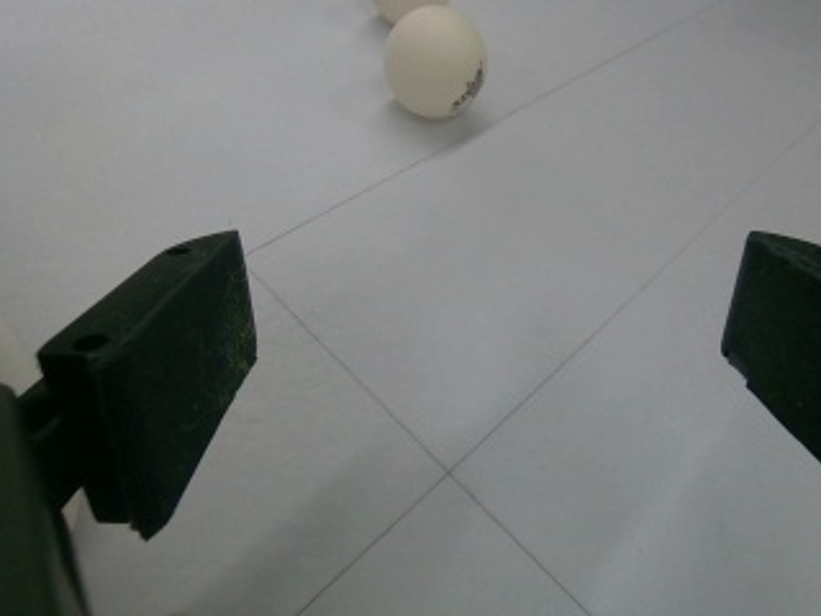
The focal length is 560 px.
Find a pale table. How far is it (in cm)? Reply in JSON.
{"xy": [578, 296], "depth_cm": 17.5}
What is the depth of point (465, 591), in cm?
11.9
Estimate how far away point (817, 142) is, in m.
0.247
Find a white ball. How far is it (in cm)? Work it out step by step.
Position in the image: (432, 62)
Edges: (386, 61), (486, 61)
Apparent span = 486 − 386 = 100 px
Actual span ≈ 3.7 cm
Depth = focal length × actual span / apparent span = 560 × 3.7 / 100 = 20.7 cm
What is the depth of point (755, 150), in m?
0.238
